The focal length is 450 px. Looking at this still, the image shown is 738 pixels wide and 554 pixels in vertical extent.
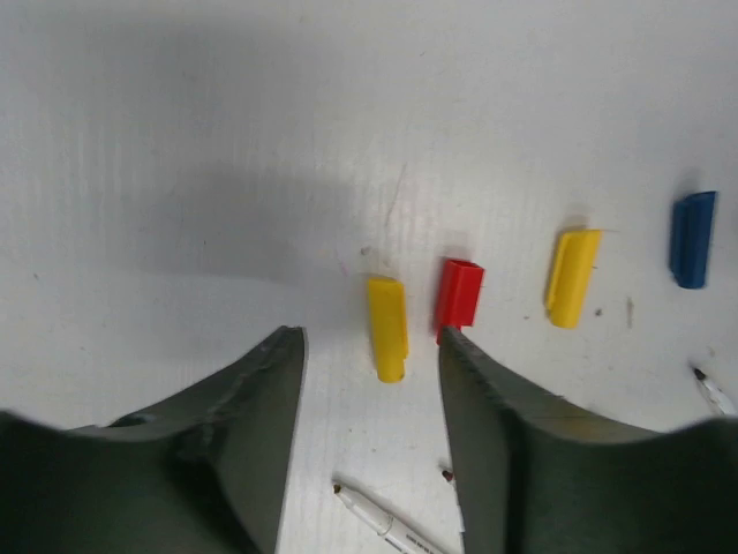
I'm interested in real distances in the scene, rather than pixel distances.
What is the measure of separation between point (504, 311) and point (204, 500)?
149 mm

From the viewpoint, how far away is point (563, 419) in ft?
0.24

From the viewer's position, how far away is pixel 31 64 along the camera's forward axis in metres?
0.13

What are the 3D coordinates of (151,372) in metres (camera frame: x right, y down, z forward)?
(-0.079, 0.033, 0.164)

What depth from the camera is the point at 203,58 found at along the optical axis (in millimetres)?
143

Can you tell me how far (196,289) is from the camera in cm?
16.0

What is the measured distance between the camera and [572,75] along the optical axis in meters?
0.17

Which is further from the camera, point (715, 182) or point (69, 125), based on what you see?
point (715, 182)

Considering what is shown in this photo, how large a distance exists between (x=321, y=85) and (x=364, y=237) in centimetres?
5.4

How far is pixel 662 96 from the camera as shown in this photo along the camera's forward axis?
0.587ft

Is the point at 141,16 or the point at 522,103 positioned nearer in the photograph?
the point at 141,16

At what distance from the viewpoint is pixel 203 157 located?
0.491ft

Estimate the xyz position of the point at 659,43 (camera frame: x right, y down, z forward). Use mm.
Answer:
(112, -92, 173)

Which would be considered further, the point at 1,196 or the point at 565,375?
the point at 565,375

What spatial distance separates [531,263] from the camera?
18.5 cm

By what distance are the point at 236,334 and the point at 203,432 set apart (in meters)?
0.10

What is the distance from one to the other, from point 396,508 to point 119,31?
0.21m

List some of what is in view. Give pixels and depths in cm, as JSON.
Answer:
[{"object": "blue cap", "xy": [693, 240], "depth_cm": 19.0}]
